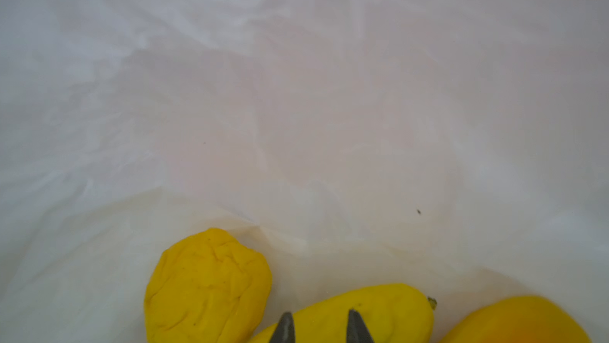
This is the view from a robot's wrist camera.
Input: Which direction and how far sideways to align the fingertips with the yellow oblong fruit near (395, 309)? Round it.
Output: right 0.05 m
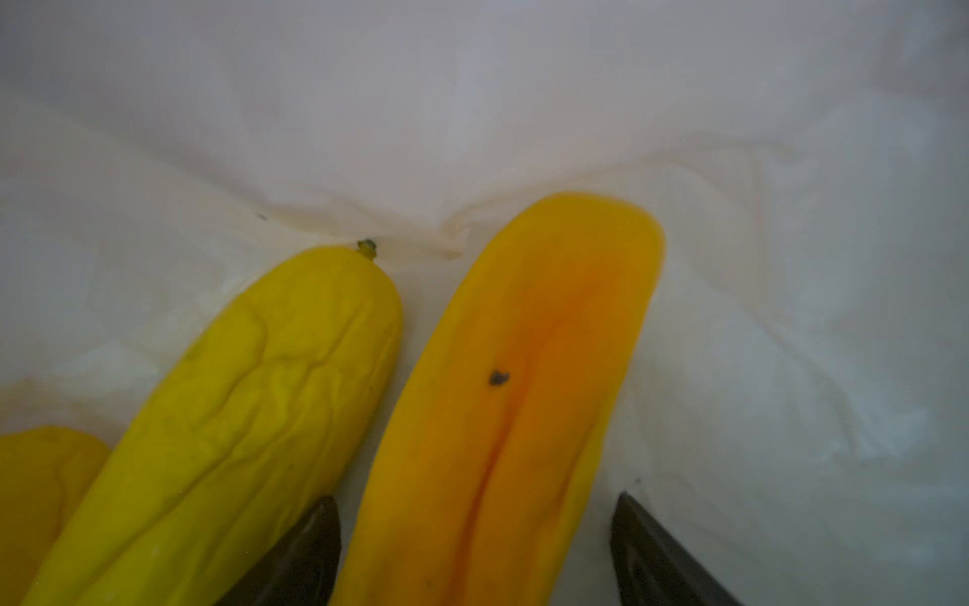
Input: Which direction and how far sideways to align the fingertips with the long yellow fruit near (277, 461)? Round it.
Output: left 0.05 m
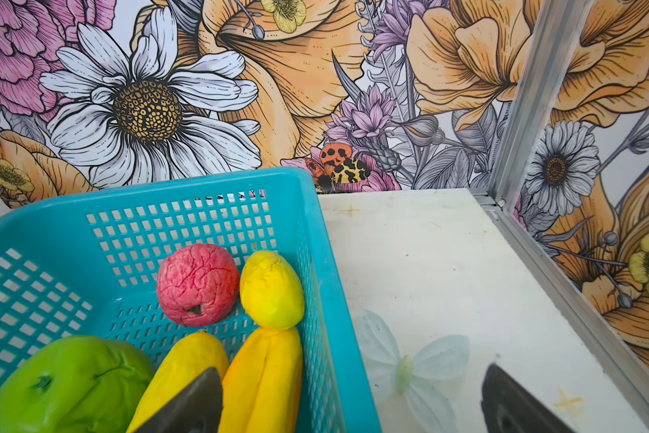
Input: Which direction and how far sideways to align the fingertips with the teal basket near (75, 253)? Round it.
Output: left 0.27 m
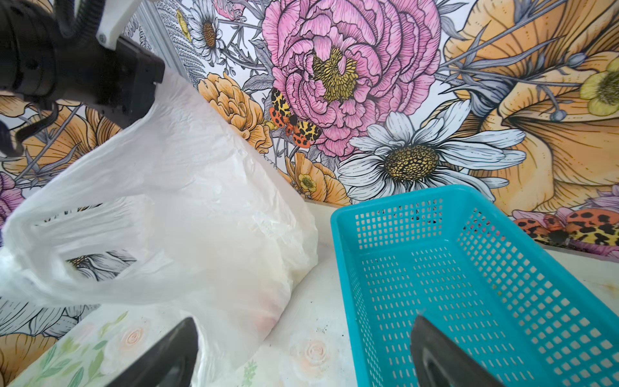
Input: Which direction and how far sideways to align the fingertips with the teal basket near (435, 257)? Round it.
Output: right 0.25 m
